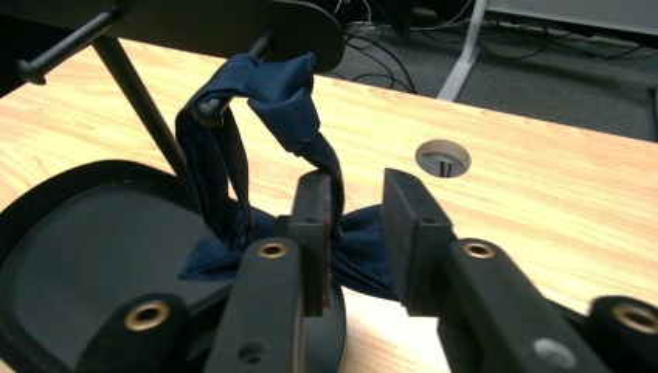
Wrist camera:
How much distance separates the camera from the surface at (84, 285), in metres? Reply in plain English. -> The camera sees the surface at (84, 285) at a depth of 0.257 m.
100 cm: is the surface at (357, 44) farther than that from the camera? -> yes
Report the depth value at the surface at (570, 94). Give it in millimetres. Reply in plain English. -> In this image, the depth of the surface at (570, 94) is roughly 1331 mm.
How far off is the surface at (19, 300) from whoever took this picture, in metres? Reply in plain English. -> The estimated depth of the surface at (19, 300) from the camera is 0.254 m.
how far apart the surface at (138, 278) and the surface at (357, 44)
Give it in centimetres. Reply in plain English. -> The straight-line distance between the surface at (138, 278) and the surface at (357, 44) is 167.6 cm.
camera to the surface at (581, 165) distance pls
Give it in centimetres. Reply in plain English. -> Relative to the camera, the surface at (581, 165) sits at a depth of 29.5 cm.
